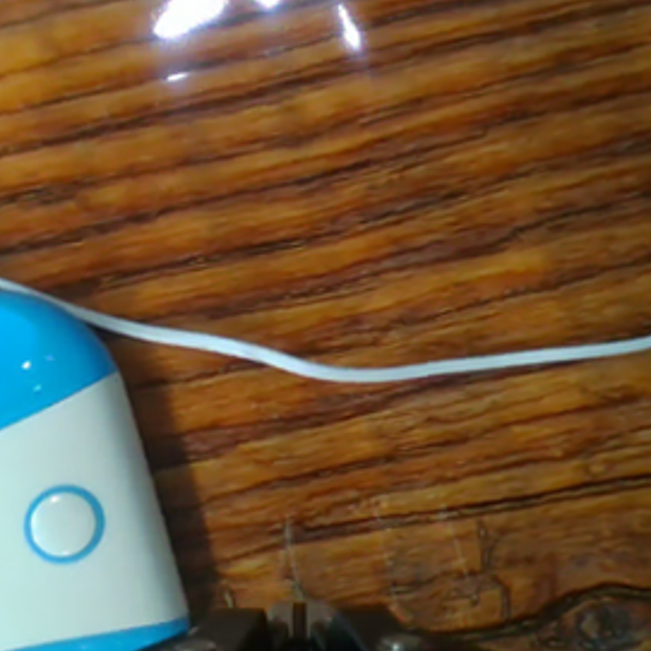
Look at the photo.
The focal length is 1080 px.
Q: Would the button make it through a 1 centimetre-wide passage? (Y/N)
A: N.
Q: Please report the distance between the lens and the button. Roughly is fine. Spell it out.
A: Thirty-seven centimetres.
